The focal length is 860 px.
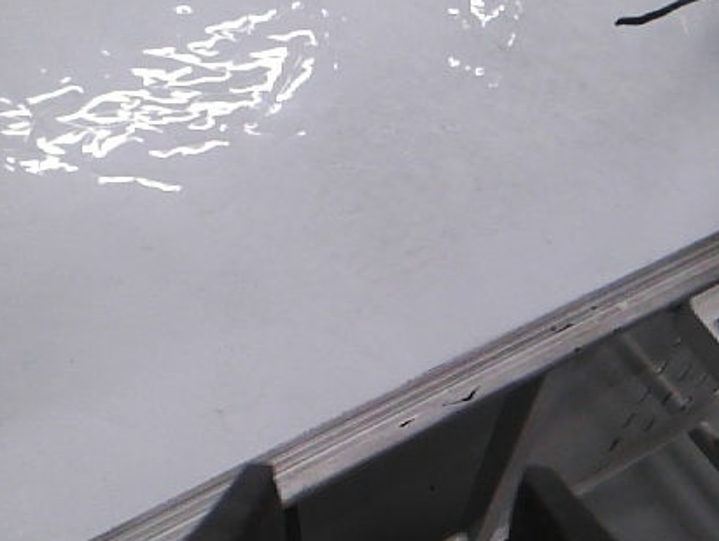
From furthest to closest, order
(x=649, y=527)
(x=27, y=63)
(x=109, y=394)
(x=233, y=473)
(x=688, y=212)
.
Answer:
(x=649, y=527) > (x=688, y=212) > (x=233, y=473) > (x=109, y=394) > (x=27, y=63)

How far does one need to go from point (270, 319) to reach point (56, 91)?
90 millimetres

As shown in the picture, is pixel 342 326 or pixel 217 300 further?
pixel 342 326

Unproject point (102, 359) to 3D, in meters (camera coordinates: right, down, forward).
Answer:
(-0.074, 0.026, 0.253)

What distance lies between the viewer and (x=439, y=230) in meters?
0.295

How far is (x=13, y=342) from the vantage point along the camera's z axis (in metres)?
0.242

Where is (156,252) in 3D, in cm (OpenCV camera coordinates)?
(-5.9, -0.5, 25.5)

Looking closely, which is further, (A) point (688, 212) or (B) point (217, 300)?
(A) point (688, 212)

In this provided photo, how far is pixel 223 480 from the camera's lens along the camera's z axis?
27.8 centimetres

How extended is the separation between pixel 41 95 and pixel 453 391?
6.44 inches

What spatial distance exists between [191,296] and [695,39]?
0.209 metres

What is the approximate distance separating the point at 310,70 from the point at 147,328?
91 mm

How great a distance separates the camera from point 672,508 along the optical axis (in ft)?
3.827

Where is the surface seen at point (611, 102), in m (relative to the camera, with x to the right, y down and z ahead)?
(0.092, -0.061, 0.312)

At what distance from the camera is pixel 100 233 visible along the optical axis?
24.7 cm

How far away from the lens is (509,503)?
2.088 feet

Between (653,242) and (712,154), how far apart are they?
43 millimetres

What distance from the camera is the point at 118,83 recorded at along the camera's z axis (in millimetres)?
243

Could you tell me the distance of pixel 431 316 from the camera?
30.0cm

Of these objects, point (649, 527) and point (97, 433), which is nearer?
point (97, 433)

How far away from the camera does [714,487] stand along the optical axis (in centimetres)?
118.5

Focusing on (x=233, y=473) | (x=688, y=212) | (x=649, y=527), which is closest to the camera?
(x=233, y=473)

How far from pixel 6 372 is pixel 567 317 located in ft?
0.633
